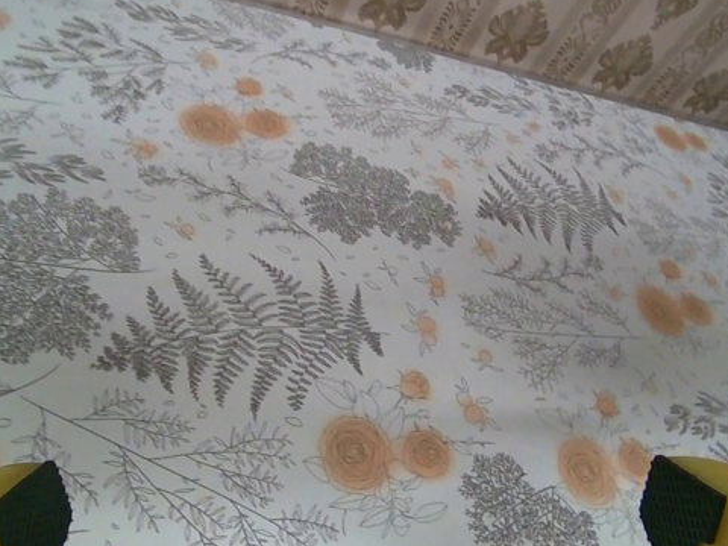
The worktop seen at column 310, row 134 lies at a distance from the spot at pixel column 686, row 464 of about 38.2 cm.
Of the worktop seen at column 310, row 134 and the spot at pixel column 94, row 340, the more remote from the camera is the worktop seen at column 310, row 134.
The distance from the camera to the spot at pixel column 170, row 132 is 38.5 cm.
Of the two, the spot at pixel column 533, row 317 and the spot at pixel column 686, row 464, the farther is the spot at pixel column 533, row 317.
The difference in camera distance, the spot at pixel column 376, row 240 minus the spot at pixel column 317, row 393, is 8.0 cm.
